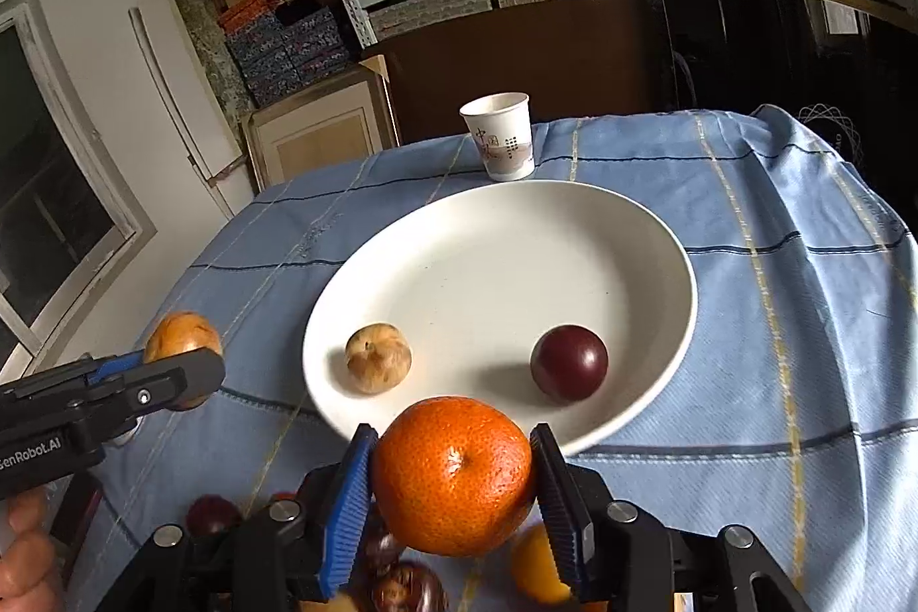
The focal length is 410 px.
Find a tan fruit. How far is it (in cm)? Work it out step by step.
Position in the image: (377, 353)
Edge pixels: (364, 327), (390, 388)
Apparent size = sqrt((390 - 364)^2 + (388 - 327)^2) = 66 px
True size ≈ 4.1 cm
Depth = focal length * true size / apparent size = 410 * 4.1 / 66 = 25.5 cm
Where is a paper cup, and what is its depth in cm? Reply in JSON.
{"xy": [498, 119], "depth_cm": 36.2}
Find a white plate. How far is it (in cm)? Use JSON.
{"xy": [484, 269], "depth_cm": 31.3}
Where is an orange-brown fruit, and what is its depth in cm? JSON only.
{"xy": [451, 463], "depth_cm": 9.8}
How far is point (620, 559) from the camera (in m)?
0.06
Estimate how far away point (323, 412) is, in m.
0.22
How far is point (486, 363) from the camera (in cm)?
25.1
